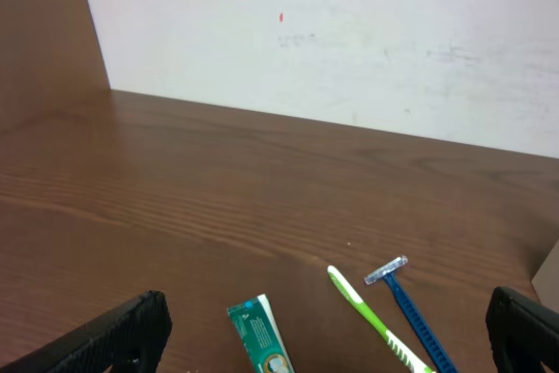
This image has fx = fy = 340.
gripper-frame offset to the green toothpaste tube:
left by 5 cm, down by 13 cm, forward by 12 cm
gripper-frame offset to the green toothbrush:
right by 6 cm, down by 15 cm, forward by 9 cm
